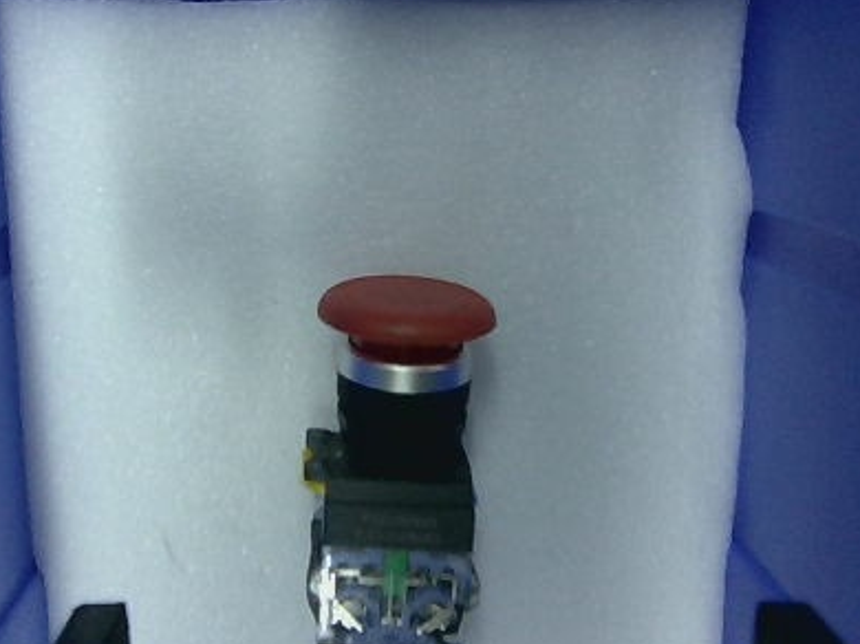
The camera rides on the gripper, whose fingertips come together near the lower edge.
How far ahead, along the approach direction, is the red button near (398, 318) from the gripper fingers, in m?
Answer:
around 0.050 meters
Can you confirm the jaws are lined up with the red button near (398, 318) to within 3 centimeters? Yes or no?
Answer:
no
